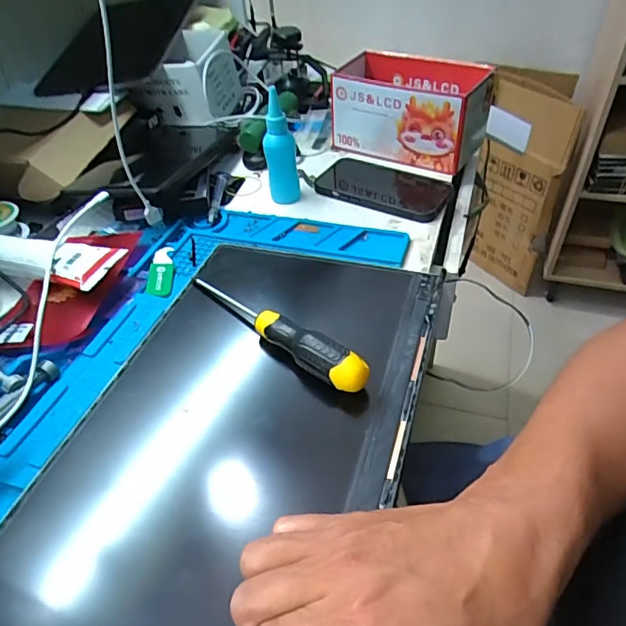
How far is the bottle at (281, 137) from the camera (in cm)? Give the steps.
Edges: (270, 86), (289, 204)
Physical span across the view ≈ 13.1 cm
Span in pixels = √((289 − 270)² + (204 − 86)²) = 120 px
Focal length ≈ 500 px
Distance = focal length × physical span / span in pixels = 500 × 13.1 / 120 = 54.6 cm
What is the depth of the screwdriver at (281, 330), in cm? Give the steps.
Edges: (194, 282), (367, 384)
Physical span across the view ≈ 15.5 cm
Span in pixels = √((367 − 194)² + (384 − 282)²) = 201 px
Distance = focal length × physical span / span in pixels = 500 × 15.5 / 201 = 38.6 cm
